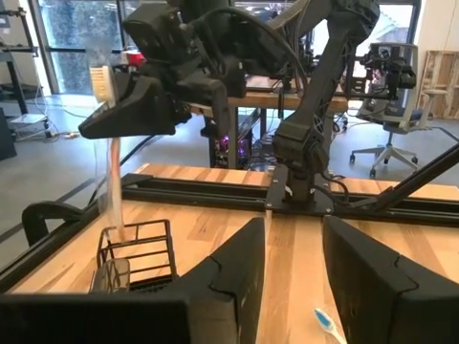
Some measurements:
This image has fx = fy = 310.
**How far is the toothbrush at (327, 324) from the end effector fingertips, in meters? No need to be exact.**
0.29

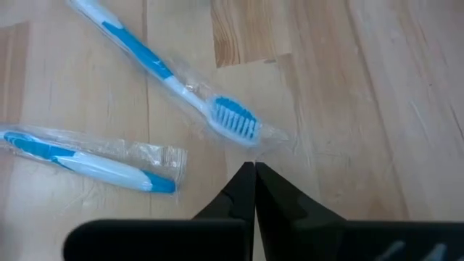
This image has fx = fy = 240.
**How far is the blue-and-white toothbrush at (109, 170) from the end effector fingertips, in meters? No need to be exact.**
0.08

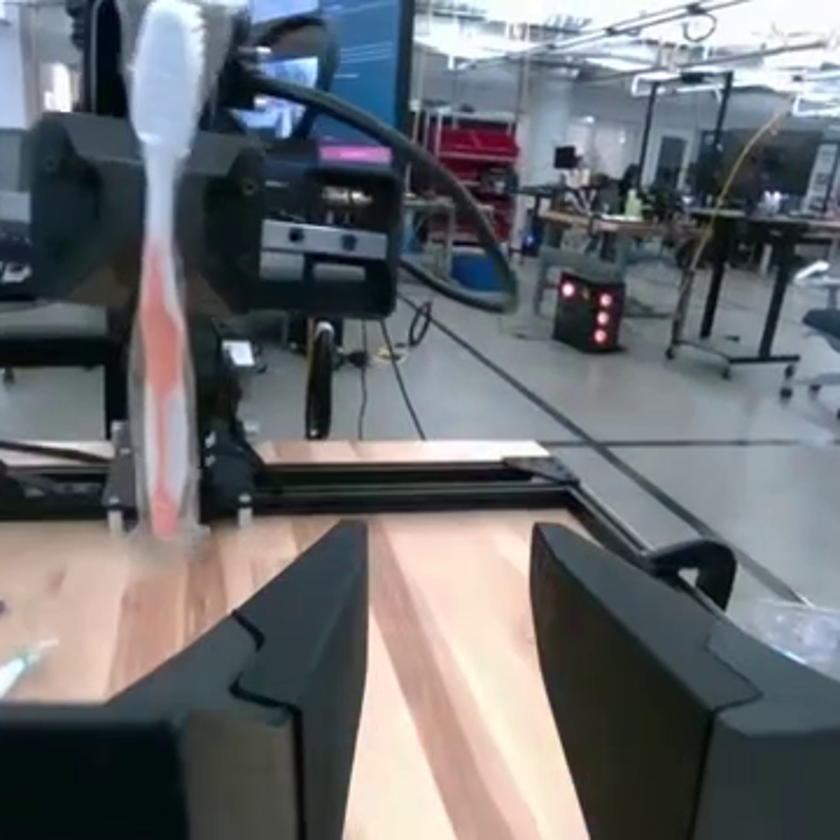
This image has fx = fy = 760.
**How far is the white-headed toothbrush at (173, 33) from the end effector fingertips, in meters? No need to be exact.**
0.12

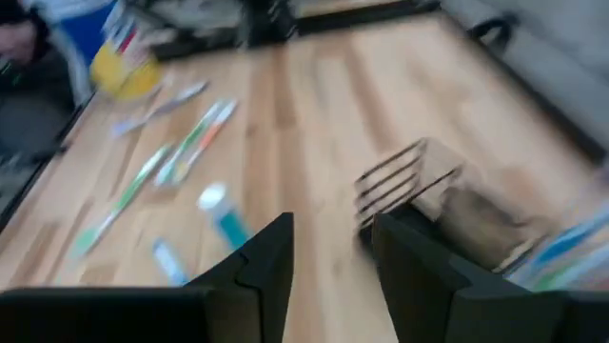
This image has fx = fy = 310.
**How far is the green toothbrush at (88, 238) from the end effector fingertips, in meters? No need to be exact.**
0.38

